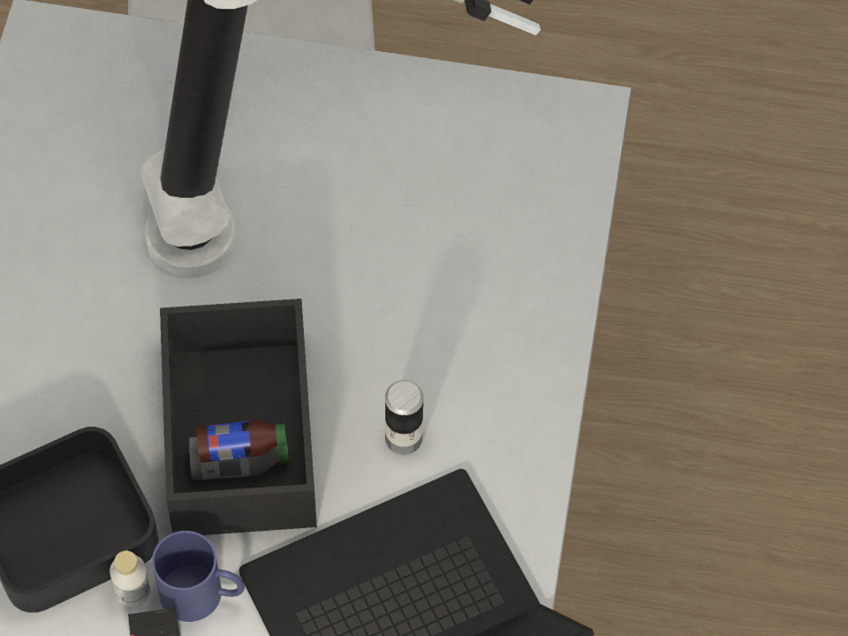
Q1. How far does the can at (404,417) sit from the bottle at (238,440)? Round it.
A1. approximately 0.2 m

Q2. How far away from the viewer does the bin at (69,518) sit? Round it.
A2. approximately 3.3 m

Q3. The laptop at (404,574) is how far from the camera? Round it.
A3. approximately 3.3 m

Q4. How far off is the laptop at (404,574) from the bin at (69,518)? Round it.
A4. approximately 0.5 m

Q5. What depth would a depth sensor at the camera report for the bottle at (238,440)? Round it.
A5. approximately 3.2 m

